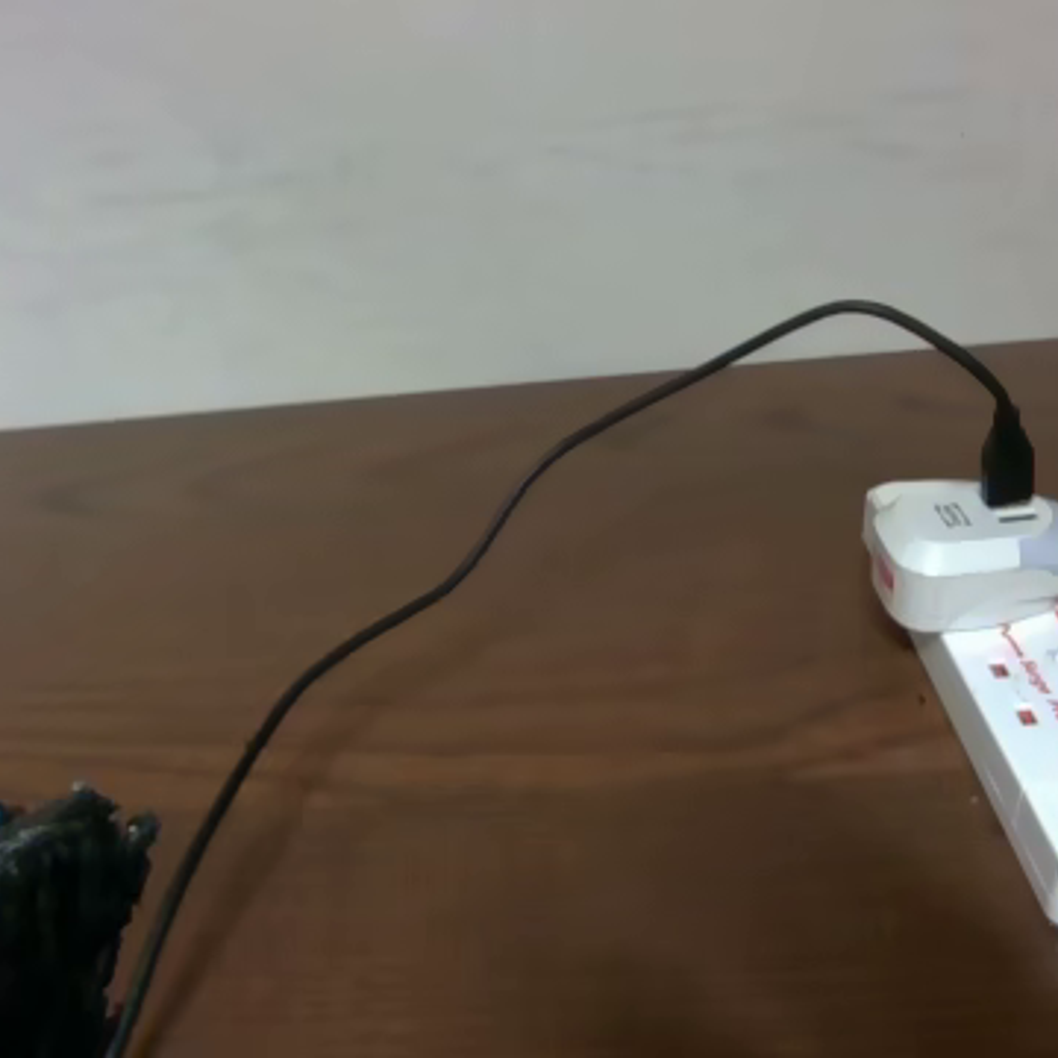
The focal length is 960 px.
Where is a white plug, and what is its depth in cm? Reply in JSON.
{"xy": [974, 562], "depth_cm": 31.8}
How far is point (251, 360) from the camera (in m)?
0.616
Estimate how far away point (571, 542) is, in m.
0.452
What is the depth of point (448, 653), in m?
0.392
